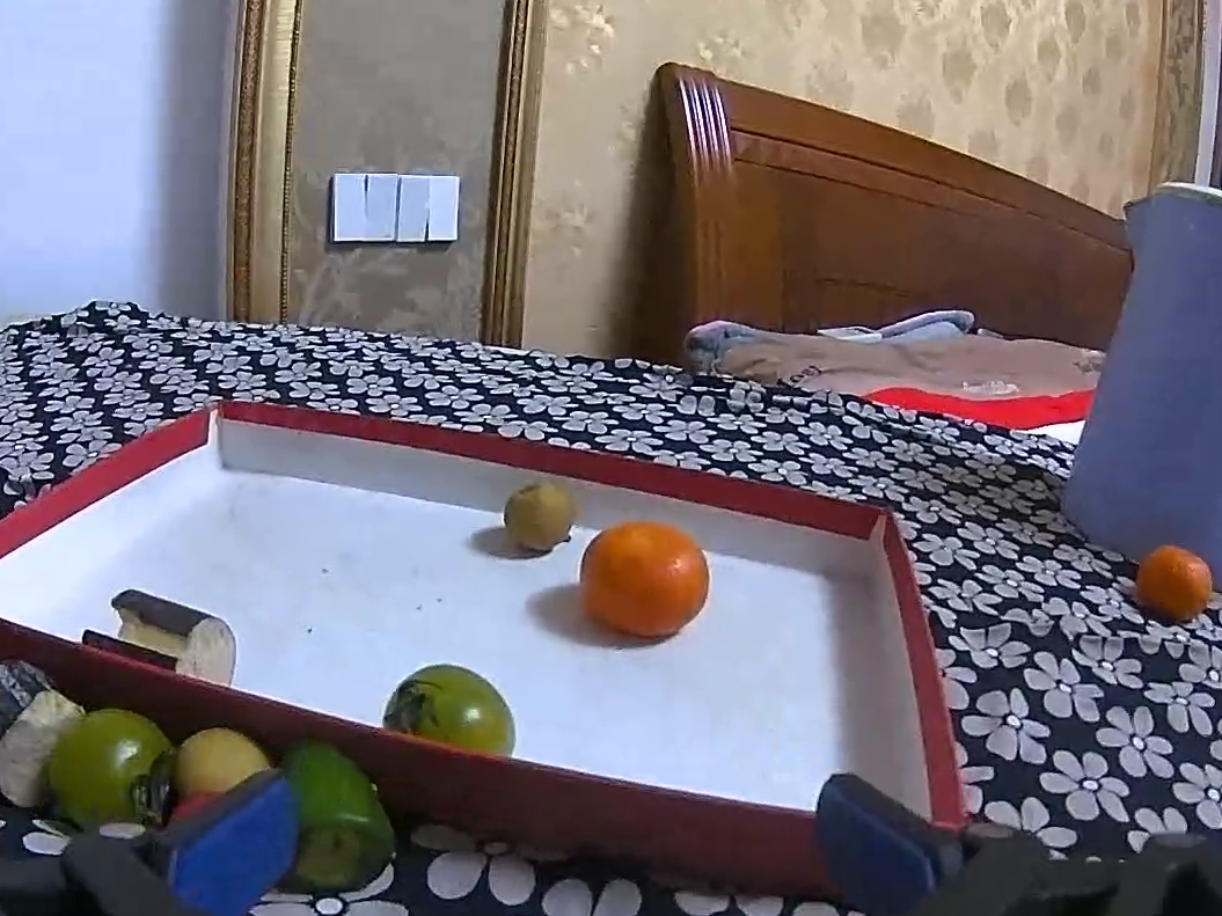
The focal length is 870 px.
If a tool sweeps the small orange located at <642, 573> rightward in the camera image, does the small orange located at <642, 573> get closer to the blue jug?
yes
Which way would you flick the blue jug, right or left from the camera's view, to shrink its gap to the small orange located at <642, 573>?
left
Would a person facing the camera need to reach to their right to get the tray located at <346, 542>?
yes
